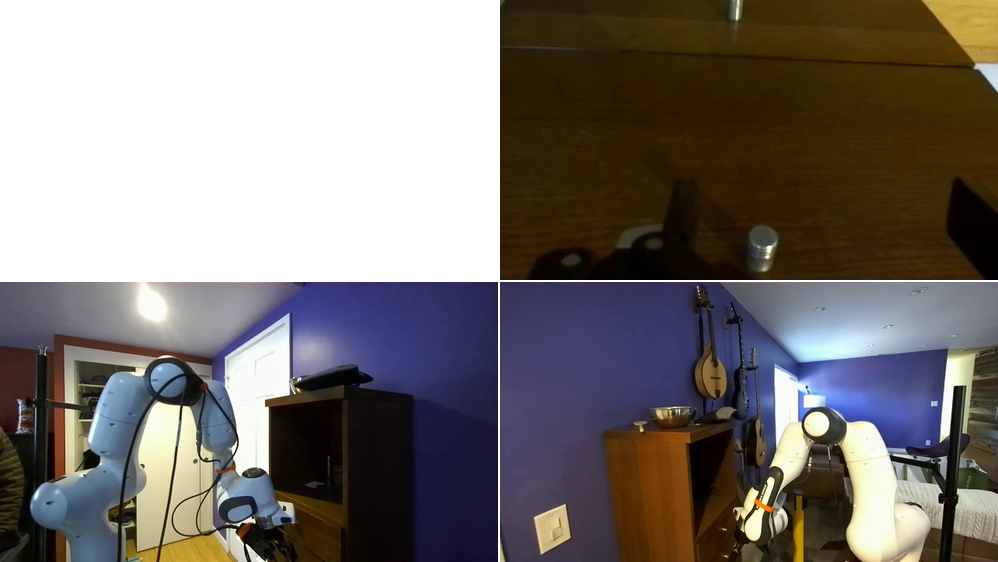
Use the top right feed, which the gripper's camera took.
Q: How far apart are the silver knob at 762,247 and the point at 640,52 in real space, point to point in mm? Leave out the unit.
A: 183
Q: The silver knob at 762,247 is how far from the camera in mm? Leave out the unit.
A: 187
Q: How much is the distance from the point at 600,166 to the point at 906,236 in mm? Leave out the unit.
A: 150
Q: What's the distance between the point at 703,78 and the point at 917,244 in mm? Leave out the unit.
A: 161
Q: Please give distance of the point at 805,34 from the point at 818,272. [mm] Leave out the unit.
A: 212
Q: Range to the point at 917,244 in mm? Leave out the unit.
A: 212
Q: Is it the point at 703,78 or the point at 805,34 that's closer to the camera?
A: point at 703,78
